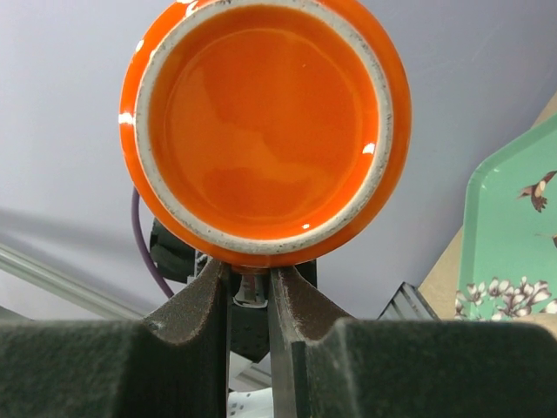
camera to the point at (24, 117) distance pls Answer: 61.9 cm
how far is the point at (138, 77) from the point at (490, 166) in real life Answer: 64.5 cm
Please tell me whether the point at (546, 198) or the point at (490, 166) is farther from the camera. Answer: the point at (490, 166)
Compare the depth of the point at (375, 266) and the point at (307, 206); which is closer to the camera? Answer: the point at (307, 206)
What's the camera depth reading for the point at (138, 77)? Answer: 10.0 cm
